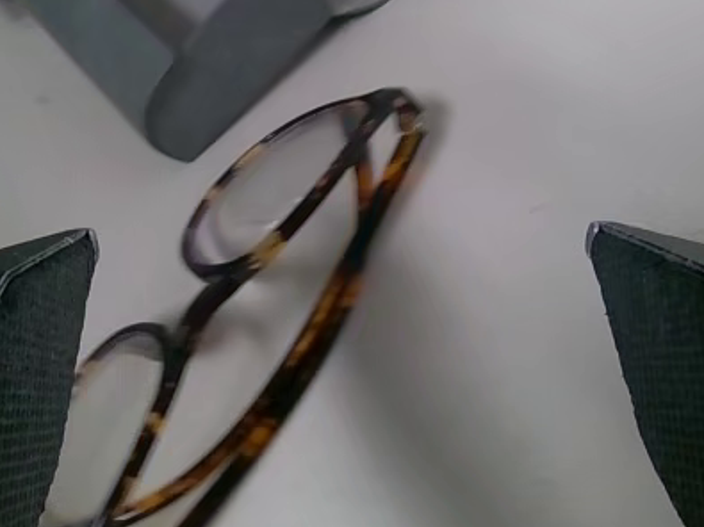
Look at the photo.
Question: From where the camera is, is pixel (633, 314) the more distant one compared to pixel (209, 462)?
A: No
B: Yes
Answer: A: No

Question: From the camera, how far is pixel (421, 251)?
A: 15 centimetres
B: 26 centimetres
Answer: A: 15 centimetres

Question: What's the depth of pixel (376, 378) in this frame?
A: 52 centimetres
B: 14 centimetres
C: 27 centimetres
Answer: B: 14 centimetres

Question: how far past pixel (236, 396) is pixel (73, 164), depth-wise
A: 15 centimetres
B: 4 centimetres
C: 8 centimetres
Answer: B: 4 centimetres

